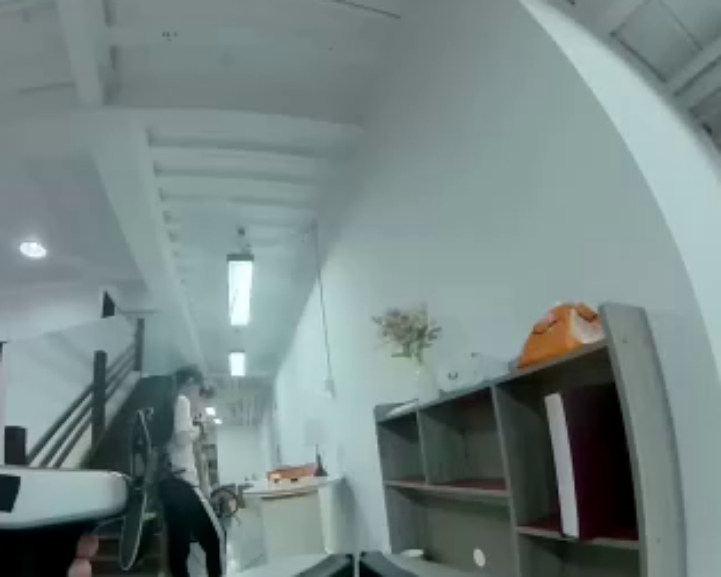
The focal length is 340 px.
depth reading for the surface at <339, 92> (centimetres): 175.6
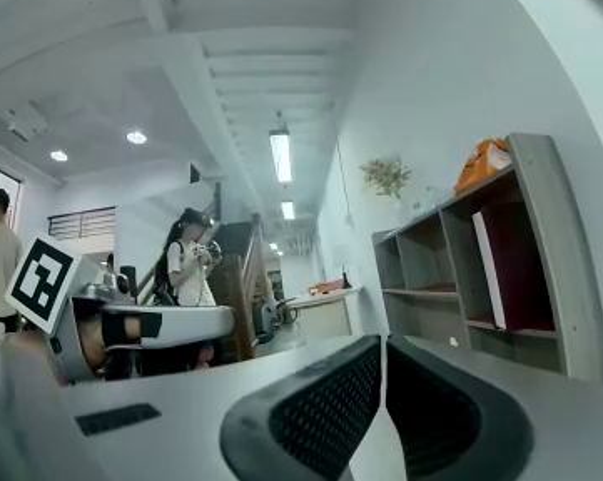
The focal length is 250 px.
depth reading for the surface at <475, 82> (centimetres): 45.4
